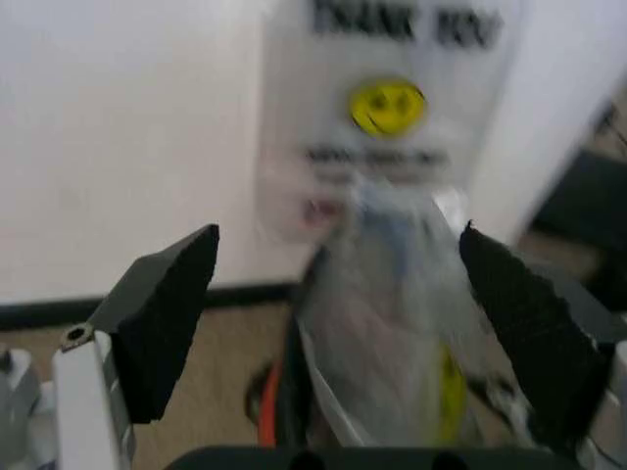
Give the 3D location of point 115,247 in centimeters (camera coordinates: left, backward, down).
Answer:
(31.0, -49.4, 1.3)

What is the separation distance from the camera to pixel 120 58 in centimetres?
35.0

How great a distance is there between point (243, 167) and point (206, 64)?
4.90 inches

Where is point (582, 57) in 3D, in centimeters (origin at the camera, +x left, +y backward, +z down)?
(-44.9, -52.7, -22.4)

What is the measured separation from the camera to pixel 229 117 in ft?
1.387

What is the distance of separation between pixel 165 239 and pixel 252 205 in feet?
0.478

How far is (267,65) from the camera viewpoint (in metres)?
0.359

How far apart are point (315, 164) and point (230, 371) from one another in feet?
1.075

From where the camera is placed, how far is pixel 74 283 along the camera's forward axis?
1.687 ft

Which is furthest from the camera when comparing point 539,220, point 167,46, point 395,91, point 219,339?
point 539,220

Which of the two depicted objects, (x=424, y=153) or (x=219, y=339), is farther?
(x=219, y=339)

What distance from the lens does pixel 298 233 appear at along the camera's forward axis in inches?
19.50

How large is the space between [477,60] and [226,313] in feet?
1.750

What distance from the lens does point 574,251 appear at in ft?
3.063

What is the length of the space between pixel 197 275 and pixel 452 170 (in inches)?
18.82

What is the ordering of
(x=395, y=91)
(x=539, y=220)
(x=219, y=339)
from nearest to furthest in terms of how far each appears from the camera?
(x=395, y=91)
(x=219, y=339)
(x=539, y=220)

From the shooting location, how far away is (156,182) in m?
0.449

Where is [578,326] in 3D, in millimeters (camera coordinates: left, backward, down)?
(-65, -77, 17)

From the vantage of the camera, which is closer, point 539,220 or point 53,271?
point 53,271

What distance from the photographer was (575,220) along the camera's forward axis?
3.096ft

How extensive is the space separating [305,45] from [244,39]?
73 millimetres

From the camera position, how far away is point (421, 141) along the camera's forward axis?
46.7cm

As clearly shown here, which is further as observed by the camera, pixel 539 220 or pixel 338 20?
pixel 539 220
